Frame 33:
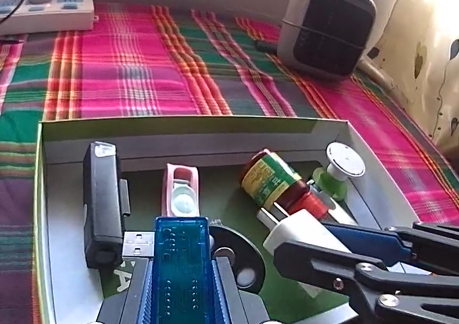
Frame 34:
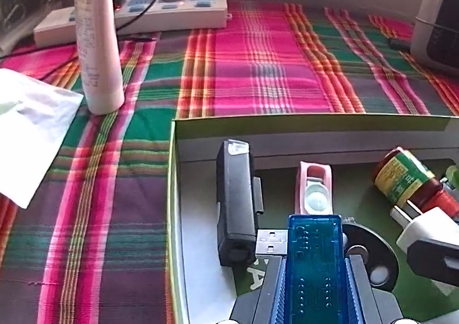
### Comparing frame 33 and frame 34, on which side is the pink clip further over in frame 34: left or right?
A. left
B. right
B

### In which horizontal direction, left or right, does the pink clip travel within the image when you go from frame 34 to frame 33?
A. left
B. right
A

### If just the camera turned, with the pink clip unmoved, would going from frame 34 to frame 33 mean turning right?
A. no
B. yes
B

